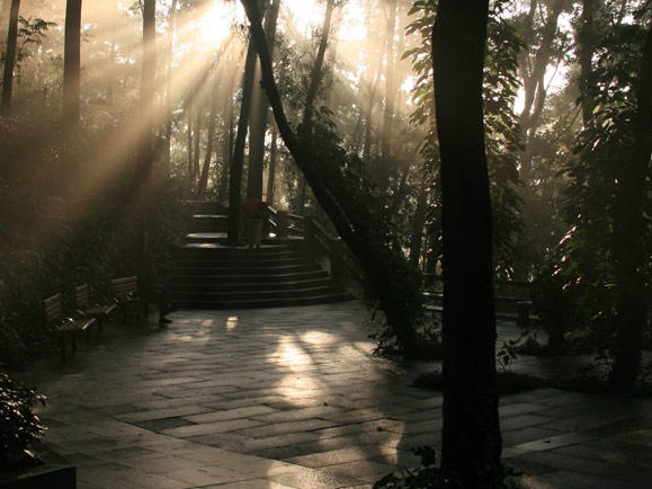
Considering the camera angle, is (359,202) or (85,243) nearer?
(359,202)

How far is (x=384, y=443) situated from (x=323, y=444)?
507mm

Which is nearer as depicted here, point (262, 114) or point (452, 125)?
point (452, 125)

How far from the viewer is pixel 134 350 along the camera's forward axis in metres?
12.1

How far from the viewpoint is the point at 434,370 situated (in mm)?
10913

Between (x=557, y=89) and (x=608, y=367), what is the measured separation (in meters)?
31.9

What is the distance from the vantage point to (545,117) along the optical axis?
128ft

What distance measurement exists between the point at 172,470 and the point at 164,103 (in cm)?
3467

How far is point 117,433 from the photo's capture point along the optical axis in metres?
6.96

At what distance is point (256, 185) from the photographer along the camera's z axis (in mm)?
27809

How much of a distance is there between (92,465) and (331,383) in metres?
4.47

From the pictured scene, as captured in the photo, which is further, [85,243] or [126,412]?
[85,243]

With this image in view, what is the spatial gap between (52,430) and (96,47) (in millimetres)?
38738

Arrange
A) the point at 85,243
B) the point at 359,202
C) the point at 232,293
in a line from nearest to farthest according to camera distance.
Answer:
the point at 359,202, the point at 85,243, the point at 232,293

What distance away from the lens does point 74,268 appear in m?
14.5

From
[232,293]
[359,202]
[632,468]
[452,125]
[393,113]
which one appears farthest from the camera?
[393,113]

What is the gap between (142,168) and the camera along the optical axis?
63.6ft

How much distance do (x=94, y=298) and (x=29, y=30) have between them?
19.1ft

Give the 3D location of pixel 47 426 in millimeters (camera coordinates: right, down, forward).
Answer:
(-2440, 1603, 7046)

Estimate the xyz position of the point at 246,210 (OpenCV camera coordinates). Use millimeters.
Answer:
(-2329, -996, 23781)

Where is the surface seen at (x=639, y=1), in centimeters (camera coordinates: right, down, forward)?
(1090, -855, 3024)

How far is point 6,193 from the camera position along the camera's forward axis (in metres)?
13.5

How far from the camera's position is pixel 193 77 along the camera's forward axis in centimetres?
4443
